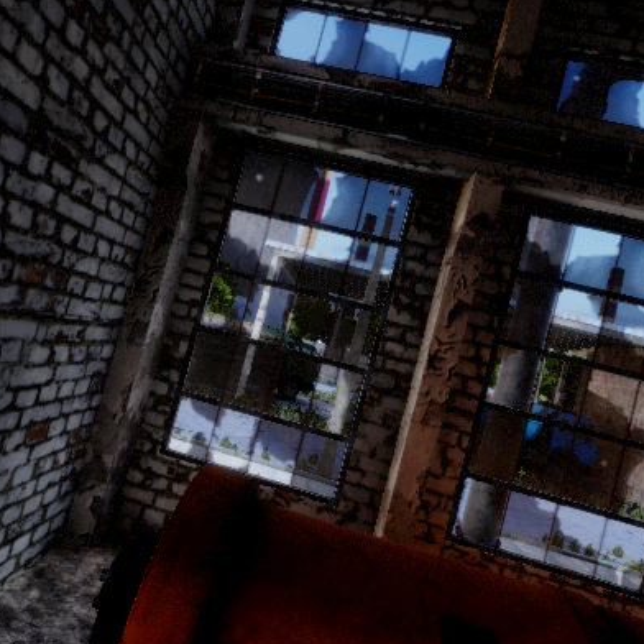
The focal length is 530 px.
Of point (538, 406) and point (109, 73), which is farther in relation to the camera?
point (538, 406)

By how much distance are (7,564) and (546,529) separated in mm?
16875

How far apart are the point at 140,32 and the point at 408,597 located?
6.37 metres

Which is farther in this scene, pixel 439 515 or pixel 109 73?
pixel 439 515

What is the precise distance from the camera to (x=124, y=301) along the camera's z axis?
732 centimetres

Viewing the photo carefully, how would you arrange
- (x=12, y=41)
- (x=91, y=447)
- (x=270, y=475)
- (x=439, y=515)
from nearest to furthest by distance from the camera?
(x=12, y=41), (x=91, y=447), (x=439, y=515), (x=270, y=475)

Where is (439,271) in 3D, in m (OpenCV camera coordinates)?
(1.75, -0.78, 8.15)

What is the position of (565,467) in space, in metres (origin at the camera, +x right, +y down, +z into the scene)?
(12.33, 7.37, 28.09)

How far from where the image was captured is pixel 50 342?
5691mm

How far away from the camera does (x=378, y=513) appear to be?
802 cm

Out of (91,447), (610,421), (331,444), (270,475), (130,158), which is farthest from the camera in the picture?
(610,421)

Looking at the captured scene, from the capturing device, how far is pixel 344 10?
27.7ft

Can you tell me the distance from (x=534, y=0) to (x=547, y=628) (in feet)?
26.1

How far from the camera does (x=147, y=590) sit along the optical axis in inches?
144

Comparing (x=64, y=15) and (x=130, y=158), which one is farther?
(x=130, y=158)

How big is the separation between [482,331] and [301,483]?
906 cm

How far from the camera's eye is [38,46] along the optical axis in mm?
4297

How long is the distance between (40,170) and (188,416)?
16.3 metres

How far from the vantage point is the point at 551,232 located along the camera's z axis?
29.9ft

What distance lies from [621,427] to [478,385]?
2760 cm

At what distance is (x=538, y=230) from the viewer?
30.4 feet

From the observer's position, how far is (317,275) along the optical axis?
34154 mm

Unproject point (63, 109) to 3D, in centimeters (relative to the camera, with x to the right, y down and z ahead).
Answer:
(-251, -206, 485)
